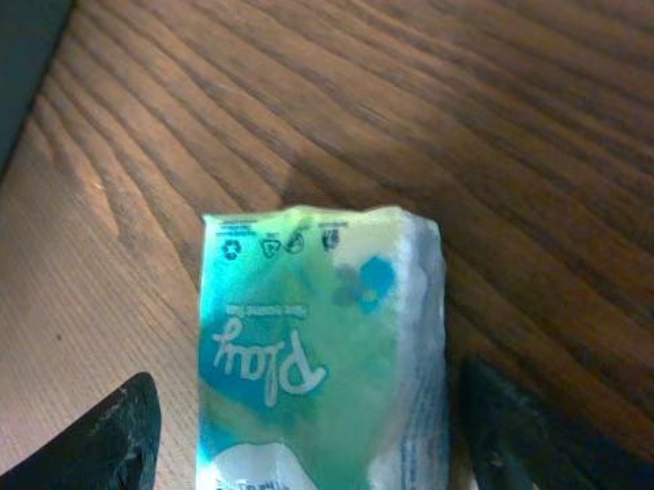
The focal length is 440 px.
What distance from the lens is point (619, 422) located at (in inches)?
3.49

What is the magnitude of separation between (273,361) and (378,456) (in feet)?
0.09

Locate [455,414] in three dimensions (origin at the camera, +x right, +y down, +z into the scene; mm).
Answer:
(29, 38, 101)

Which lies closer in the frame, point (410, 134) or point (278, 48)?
point (410, 134)

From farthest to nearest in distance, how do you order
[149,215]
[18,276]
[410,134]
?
1. [18,276]
2. [149,215]
3. [410,134]

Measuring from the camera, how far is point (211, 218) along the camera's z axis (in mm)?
103

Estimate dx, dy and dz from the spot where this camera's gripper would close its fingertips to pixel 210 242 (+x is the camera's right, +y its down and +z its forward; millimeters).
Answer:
(-21, -35, 6)

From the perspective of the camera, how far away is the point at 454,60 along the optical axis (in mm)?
108

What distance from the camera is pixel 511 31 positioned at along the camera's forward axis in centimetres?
10.3

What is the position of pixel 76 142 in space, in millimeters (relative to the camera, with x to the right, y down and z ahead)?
(-107, -44, 182)

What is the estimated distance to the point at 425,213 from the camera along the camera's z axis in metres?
0.11

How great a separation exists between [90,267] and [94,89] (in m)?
0.07

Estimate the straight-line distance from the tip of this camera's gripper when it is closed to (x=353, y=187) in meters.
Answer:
0.06

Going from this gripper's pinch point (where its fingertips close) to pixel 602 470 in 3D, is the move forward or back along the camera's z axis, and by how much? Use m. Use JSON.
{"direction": "back", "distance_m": 0.038}

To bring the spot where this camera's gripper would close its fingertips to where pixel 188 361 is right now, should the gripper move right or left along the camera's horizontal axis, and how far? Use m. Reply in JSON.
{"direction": "left", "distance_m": 0.039}

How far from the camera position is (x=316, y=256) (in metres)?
0.09

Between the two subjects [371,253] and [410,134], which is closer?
[371,253]

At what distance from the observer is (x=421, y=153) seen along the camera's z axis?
11.1cm

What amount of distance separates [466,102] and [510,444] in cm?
7.4

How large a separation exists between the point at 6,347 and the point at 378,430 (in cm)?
20.1

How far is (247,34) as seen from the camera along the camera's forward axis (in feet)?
0.46

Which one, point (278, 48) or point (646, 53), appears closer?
point (646, 53)

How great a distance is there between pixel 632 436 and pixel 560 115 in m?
0.07

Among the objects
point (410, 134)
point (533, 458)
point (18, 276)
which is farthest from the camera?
point (18, 276)

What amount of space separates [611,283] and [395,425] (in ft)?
0.17

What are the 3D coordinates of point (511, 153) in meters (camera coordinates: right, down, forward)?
(0.041, -0.021, 0.101)

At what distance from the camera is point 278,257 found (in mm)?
90
